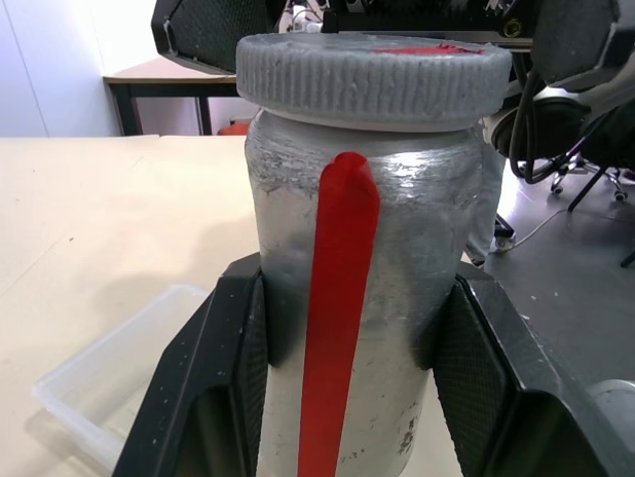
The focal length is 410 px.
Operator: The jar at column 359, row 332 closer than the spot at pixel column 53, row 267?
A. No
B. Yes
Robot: B. Yes
